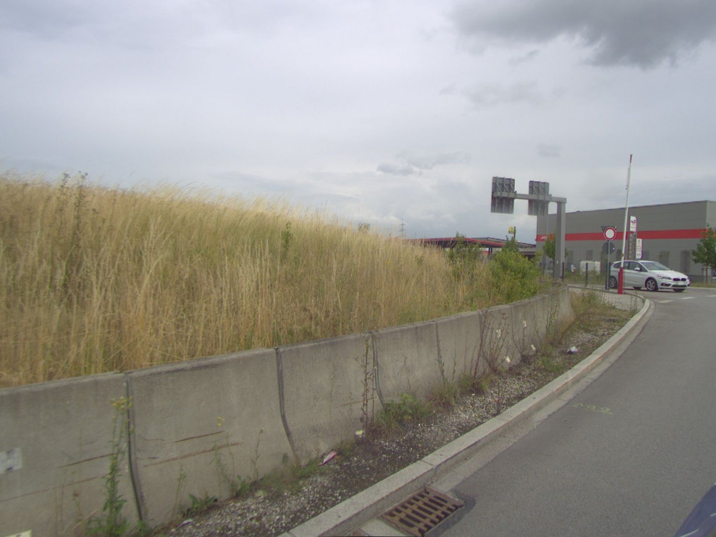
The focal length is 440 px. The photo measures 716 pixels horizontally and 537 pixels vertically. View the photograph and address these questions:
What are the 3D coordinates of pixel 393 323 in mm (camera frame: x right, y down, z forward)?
(518, 769, 6463)

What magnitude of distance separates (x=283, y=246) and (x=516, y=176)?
3490 cm

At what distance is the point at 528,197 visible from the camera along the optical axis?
38.7 m

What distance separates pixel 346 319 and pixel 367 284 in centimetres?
228

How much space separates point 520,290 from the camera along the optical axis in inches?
347

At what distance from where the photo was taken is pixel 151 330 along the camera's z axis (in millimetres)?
3785

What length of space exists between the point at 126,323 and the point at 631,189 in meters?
20.8

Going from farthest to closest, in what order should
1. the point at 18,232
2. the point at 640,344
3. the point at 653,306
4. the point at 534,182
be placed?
the point at 534,182, the point at 653,306, the point at 640,344, the point at 18,232

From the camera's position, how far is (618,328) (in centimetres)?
871

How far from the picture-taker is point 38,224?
5.16 m

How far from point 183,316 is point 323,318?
151 cm

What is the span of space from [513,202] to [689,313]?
28.5 metres

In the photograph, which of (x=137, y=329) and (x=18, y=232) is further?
(x=18, y=232)

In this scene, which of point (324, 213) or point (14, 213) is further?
point (324, 213)

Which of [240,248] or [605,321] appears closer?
[240,248]

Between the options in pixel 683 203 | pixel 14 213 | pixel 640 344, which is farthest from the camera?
pixel 683 203

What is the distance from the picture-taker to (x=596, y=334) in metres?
8.02

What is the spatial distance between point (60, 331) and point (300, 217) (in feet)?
24.7

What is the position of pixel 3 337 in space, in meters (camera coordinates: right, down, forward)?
(-2.37, 0.44, 3.06)

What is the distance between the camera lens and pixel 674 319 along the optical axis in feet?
33.6

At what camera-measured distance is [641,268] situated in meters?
22.6

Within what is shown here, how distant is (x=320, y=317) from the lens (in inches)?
209

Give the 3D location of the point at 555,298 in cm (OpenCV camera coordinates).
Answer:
(346, 50, 767)
